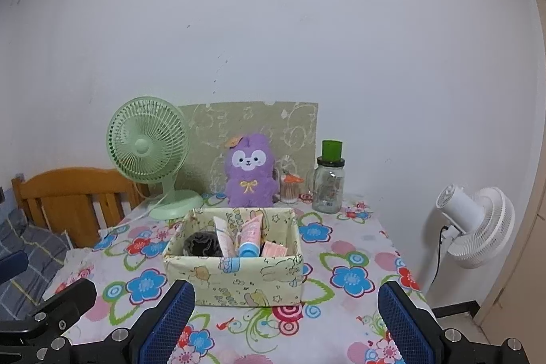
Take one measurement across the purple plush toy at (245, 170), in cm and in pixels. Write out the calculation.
Actual size ≈ 13.1 cm
Endpoints: (225, 171), (272, 170)
Size in pixels = sqrt((272 - 225)^2 + (171 - 170)^2) = 47 px
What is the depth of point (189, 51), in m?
0.570
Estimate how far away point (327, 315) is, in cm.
34.8
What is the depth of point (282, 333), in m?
0.318
